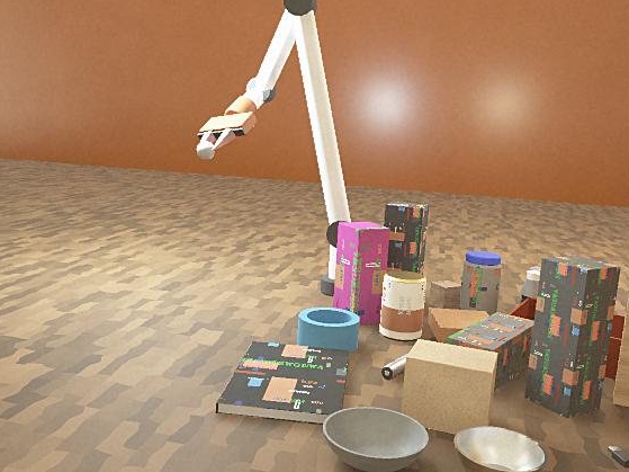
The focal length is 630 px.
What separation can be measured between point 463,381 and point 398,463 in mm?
154

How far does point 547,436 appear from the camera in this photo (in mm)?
785

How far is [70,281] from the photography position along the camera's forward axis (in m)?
1.350

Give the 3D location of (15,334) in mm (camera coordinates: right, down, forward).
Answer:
(-485, 159, 1021)

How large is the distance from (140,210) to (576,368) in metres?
1.851

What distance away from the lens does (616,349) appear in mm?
978

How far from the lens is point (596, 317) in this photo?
830 mm

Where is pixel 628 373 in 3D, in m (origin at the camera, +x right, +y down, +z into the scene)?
(0.431, 0.189, 0.874)

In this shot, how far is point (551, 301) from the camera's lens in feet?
2.788

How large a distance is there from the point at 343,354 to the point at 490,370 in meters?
0.279

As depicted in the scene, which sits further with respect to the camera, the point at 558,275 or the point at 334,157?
the point at 334,157

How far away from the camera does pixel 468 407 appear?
30.03 inches

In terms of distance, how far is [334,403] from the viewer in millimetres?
806

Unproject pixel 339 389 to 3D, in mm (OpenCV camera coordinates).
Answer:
(33, 206, 851)

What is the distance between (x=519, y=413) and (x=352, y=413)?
0.810 ft

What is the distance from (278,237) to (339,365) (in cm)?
108.4

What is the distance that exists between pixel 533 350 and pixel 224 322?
0.534 m

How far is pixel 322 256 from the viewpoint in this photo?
174.8 centimetres

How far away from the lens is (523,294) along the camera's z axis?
119.9 cm
